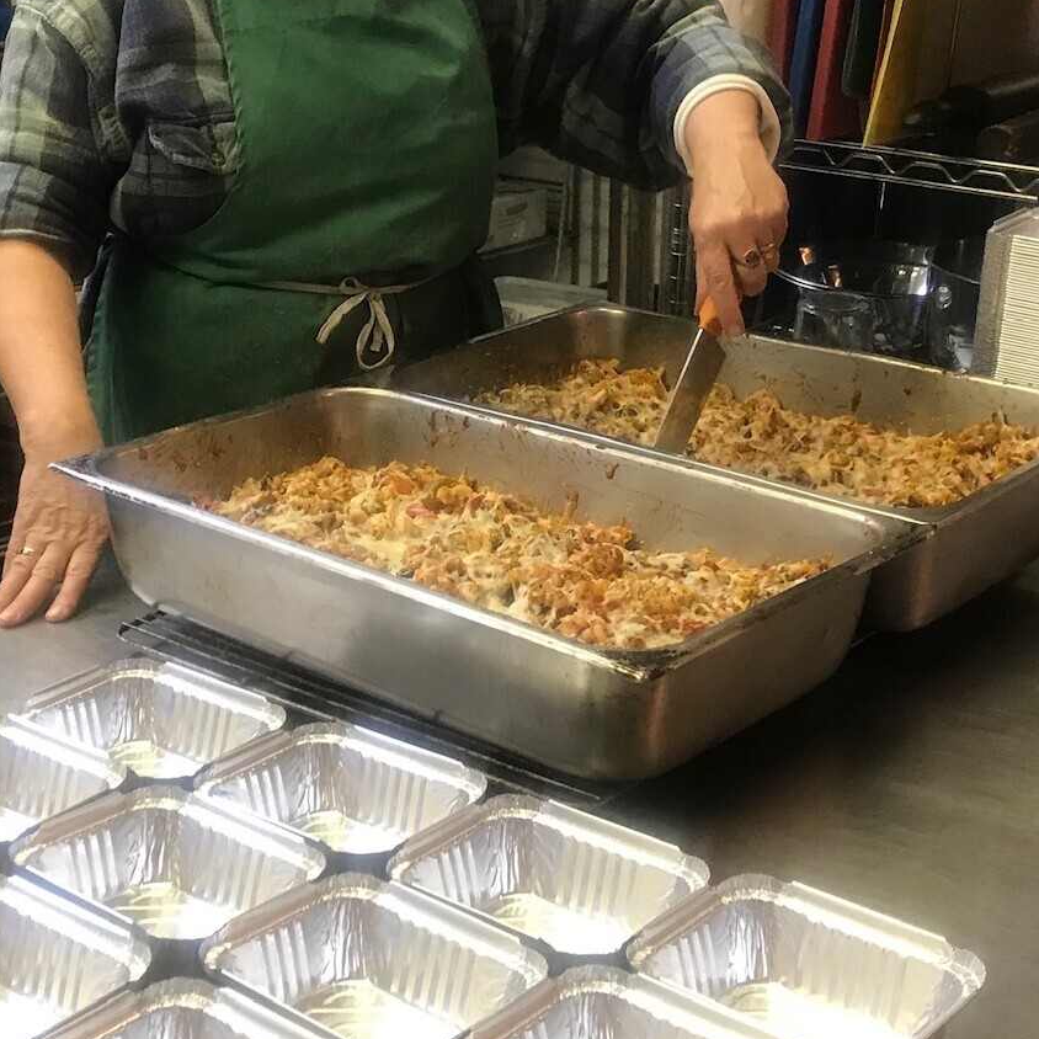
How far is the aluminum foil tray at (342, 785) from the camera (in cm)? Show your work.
Endpoints: (197, 792), (486, 779)
Actual size ≈ 17.9 cm
Size in pixels = √((486 - 197)² + (792 - 779)²) = 289 px
Focal length ≈ 1690 px
Distance = focal length · actual size / size in pixels = 1690 · 17.9 / 289 = 104.7 cm
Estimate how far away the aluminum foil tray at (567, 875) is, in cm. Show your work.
Endpoints: (389, 863), (708, 881)
Actual size ≈ 18.3 cm
Size in pixels = √((708 - 389)² + (881 - 863)²) = 320 px
Distance = focal length · actual size / size in pixels = 1690 · 18.3 / 320 = 96.6 cm
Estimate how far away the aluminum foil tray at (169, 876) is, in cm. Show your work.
Endpoints: (14, 846), (325, 866)
Actual size ≈ 17.7 cm
Size in pixels = √((325 - 14)² + (866 - 846)²) = 312 px
Distance = focal length · actual size / size in pixels = 1690 · 17.7 / 312 = 95.9 cm
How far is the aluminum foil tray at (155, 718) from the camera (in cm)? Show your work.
Endpoints: (24, 708), (285, 723)
Actual size ≈ 17.2 cm
Size in pixels = √((285 - 24)² + (723 - 708)²) = 261 px
Distance = focal length · actual size / size in pixels = 1690 · 17.2 / 261 = 111.4 cm
